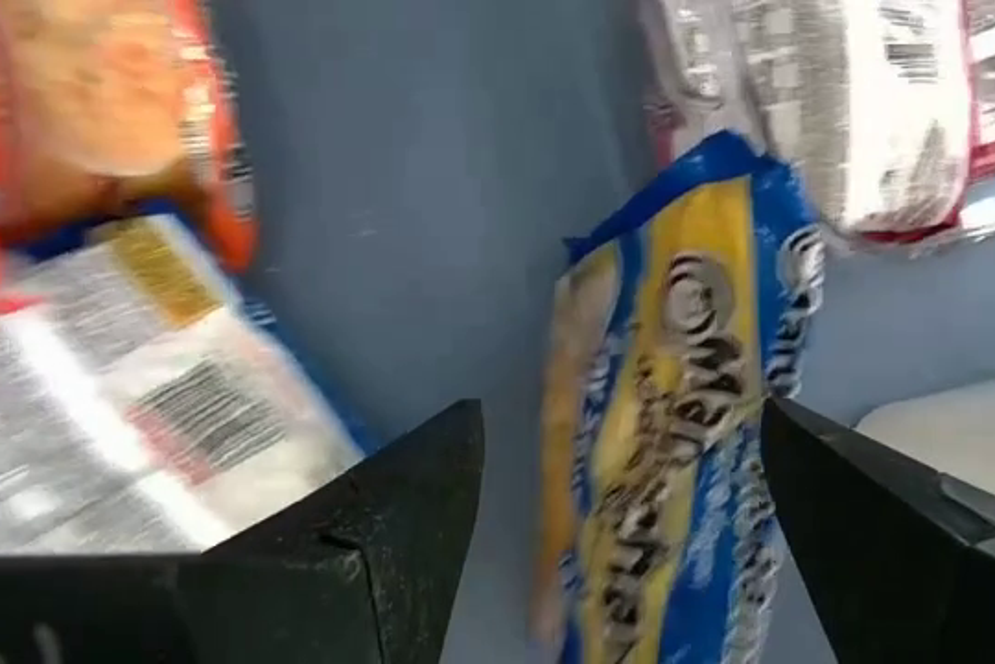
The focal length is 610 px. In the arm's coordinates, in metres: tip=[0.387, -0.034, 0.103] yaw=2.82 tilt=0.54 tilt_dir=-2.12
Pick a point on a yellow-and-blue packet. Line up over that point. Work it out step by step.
Yellow-and-blue packet: pixel (677, 443)
Where the gripper would land: (597, 433)
Gap right in the picture ≈ 0.012 m
Gap up in the picture ≈ -0.002 m
Picture right, in the arm's axes = (cos(yaw), sin(yaw)) = (cos(2.82), sin(2.82)) = (-0.949, 0.316)
Picture up, in the arm's axes = (-sin(yaw), cos(yaw)) = (-0.316, -0.949)
Move = gap right × picture right + gap up × picture up = 0.012 × (-0.949, 0.316) + (-0.002) × (-0.316, -0.949) = (-0.011, 0.006) m
Goal = tip + move = (0.387, -0.034) + (-0.011, 0.006) = (0.376, -0.028) m
Length of the move = √((-0.011)² + 0.006²) = 0.013 m
Already lined up (within 0.02 m)? 0.013 < 0.02, so yes
